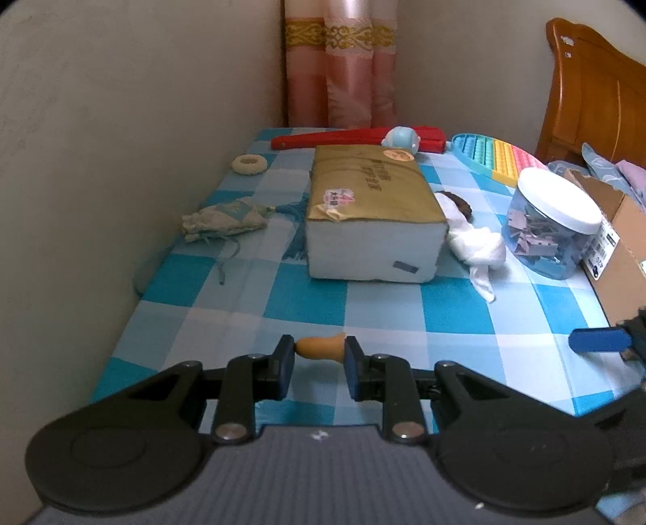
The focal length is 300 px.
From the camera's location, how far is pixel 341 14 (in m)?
0.382

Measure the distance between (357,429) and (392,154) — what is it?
0.245 meters

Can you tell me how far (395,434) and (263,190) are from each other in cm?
30.5

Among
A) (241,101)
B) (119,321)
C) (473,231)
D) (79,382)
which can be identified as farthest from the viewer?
(241,101)

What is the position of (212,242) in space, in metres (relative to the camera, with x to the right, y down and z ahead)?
(-0.096, -0.024, 0.256)

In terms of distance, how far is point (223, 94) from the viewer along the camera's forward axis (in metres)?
0.309

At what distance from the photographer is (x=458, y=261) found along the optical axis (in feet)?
0.781

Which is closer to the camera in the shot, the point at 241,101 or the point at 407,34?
the point at 241,101

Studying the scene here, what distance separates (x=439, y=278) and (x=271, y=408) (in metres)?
0.156

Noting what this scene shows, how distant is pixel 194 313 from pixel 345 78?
483 millimetres

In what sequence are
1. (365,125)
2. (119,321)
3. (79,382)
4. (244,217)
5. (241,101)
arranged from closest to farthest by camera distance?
(79,382), (119,321), (244,217), (241,101), (365,125)

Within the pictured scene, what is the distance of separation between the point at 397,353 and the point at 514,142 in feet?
4.103

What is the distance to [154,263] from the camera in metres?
0.230

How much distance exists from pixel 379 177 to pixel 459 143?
0.321 meters

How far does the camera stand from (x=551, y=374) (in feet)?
0.506

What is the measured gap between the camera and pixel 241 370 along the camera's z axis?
0.086 m

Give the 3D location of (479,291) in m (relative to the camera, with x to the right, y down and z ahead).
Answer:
(0.124, 0.017, 0.212)

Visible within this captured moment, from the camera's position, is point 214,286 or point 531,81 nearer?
point 214,286

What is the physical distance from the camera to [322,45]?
47.5 cm

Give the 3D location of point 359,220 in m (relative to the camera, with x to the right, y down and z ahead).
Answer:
(0.024, -0.030, 0.183)

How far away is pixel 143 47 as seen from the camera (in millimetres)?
152

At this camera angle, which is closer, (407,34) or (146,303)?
(146,303)

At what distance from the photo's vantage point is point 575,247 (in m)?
0.197
